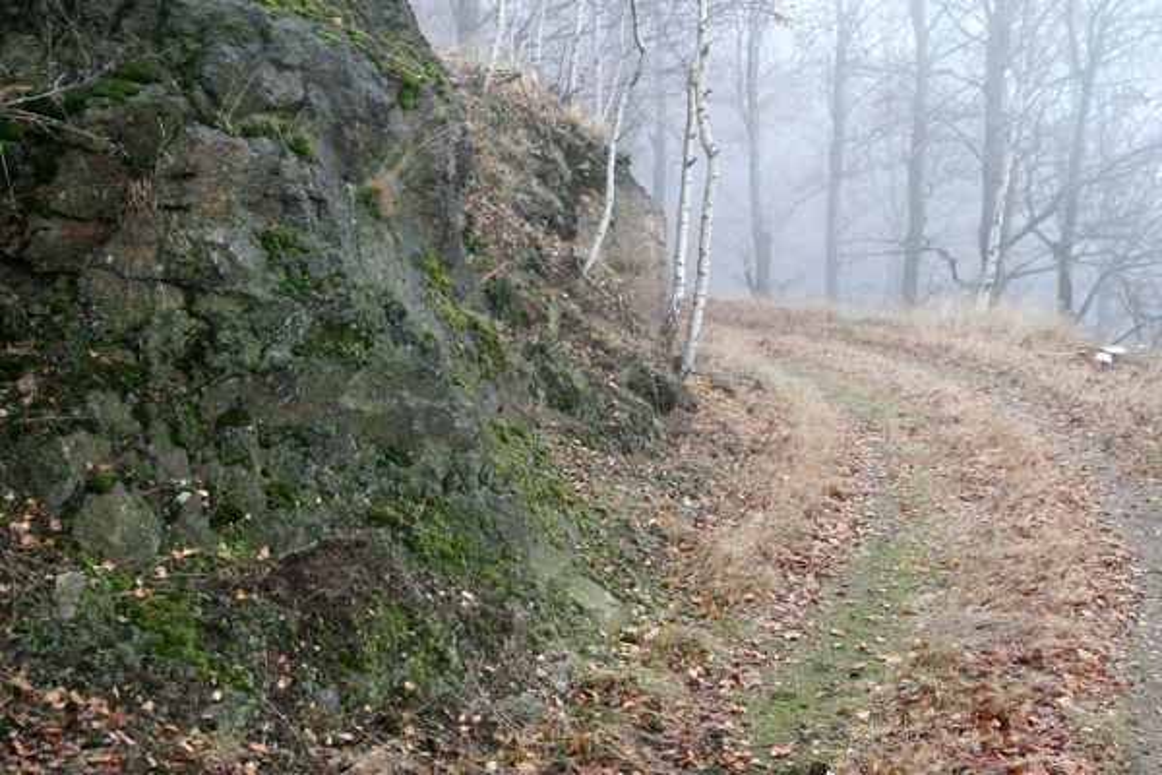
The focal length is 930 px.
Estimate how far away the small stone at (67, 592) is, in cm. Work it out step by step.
Edges: (70, 570), (69, 619)
Physical size ≈ 24.9 cm
Apparent size = √((70 − 69)² + (619 − 570)²) = 49 px
Distance = focal length × physical size / apparent size = 930 × 24.9 / 49 = 472.6 cm
